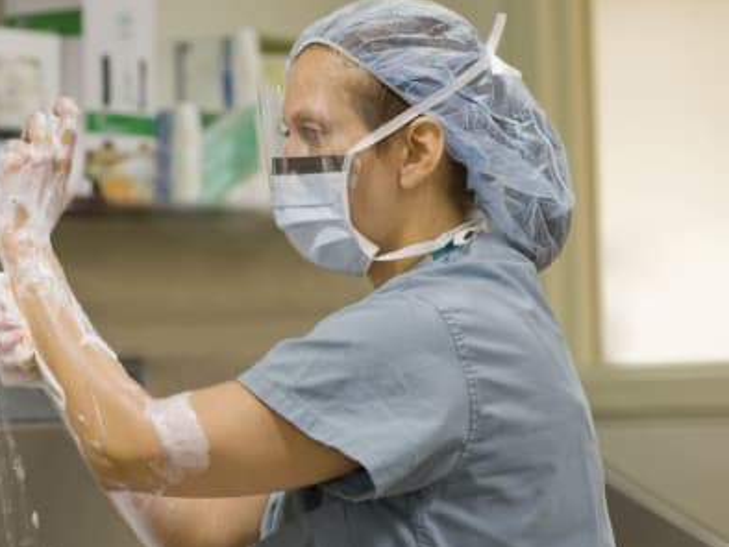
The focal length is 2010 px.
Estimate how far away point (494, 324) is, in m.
1.691
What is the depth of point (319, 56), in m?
1.799
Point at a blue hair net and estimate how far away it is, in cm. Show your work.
Pixel: (470, 115)
Edges: (359, 0), (567, 233)
Size in pixels = √((567 − 359)² + (233 − 0)²) = 312 px
Real size ≈ 28.0 cm
Distance = focal length × real size / size in pixels = 2010 × 28.0 / 312 = 180.4 cm
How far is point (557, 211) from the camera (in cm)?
183.8
